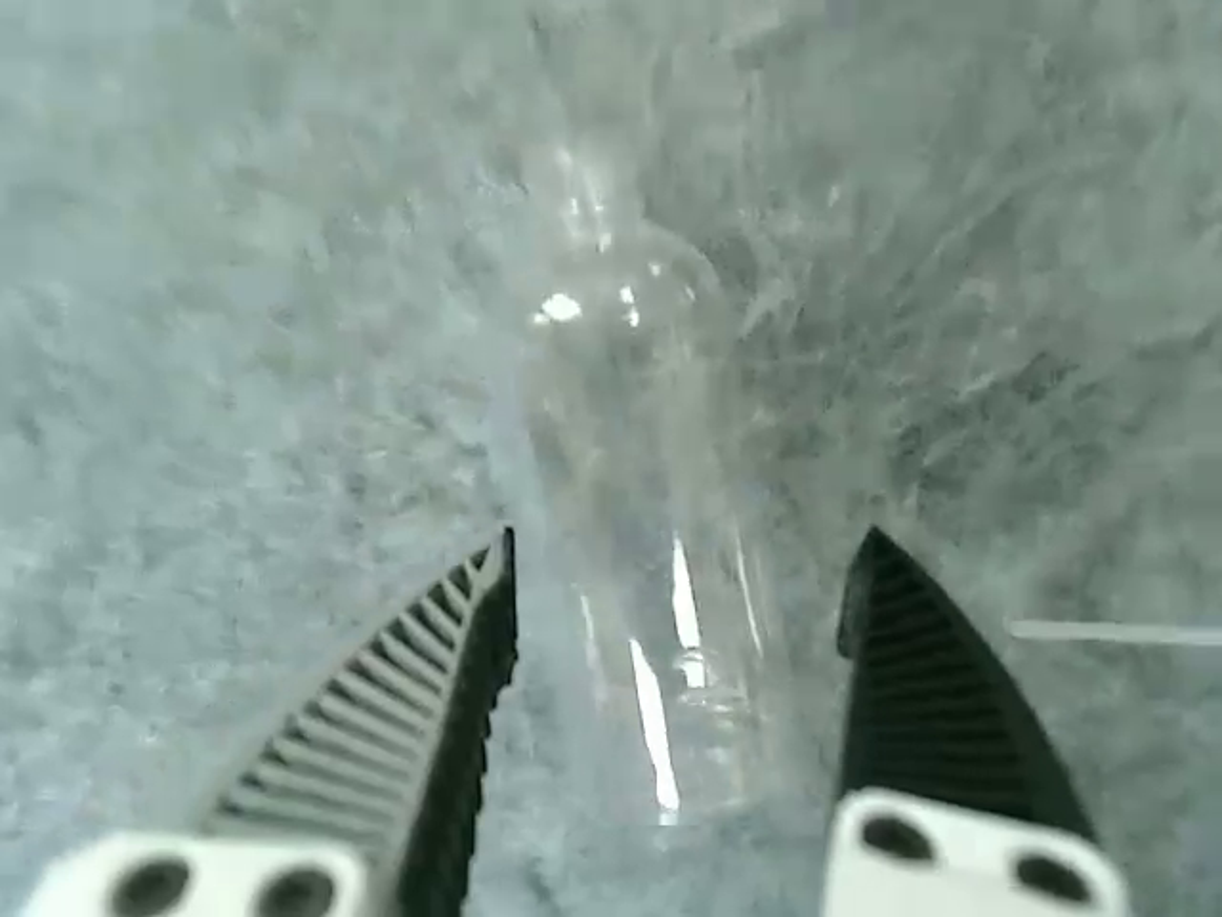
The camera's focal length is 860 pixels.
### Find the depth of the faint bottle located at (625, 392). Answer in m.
Approximately 0.17 m

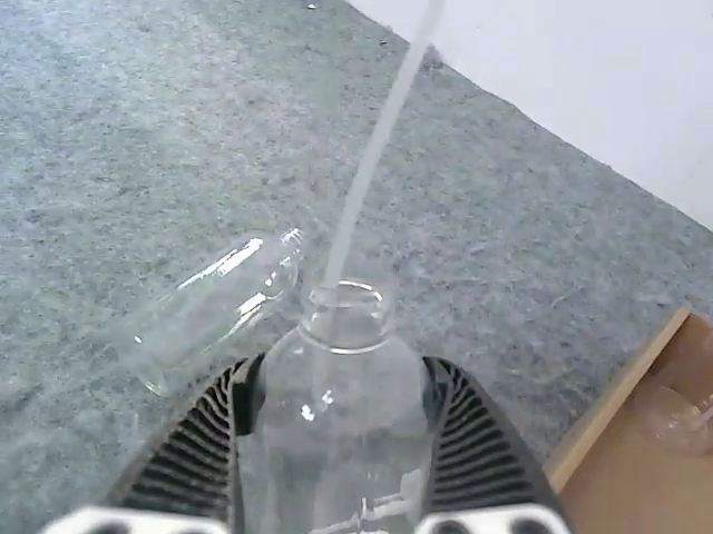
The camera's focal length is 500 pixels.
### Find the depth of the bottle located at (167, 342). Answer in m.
Approximately 0.26 m

